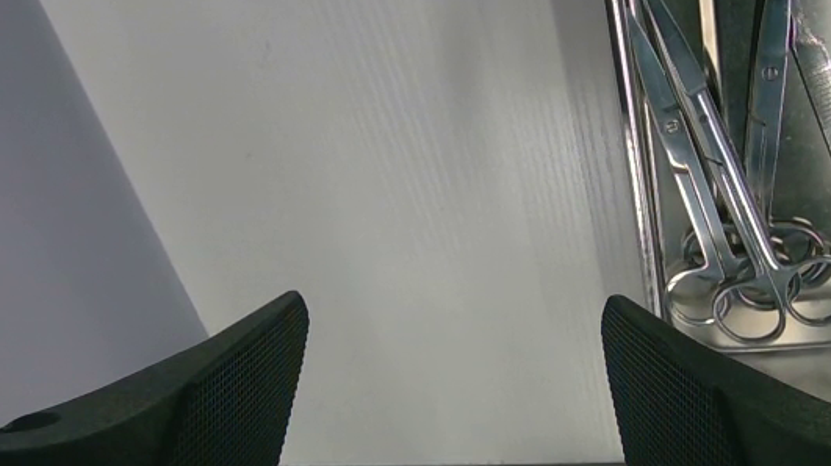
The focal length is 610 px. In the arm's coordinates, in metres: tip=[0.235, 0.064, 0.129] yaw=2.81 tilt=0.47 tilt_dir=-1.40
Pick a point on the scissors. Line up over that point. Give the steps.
Scissors: pixel (769, 282)
Where the gripper would land: (525, 148)
Offset right in the image ≈ 0.104 m
Offset up in the image ≈ -0.046 m
Image right, in the arm's axes = (cos(yaw), sin(yaw)) = (cos(2.81), sin(2.81)) = (-0.946, 0.326)
Image up, in the arm's axes = (-sin(yaw), cos(yaw)) = (-0.326, -0.946)
Move = offset right · image right + offset up · image up = 0.104 · (-0.946, 0.326) + (-0.046) · (-0.326, -0.946) = (-0.083, 0.077) m
Target = tip + move = (0.235, 0.064) + (-0.083, 0.077) = (0.152, 0.141) m
Distance to move = √((-0.083)² + 0.077²) = 0.113 m
Lined up to begin with (within 0.02 m)? 0.113 ≥ 0.02, so no
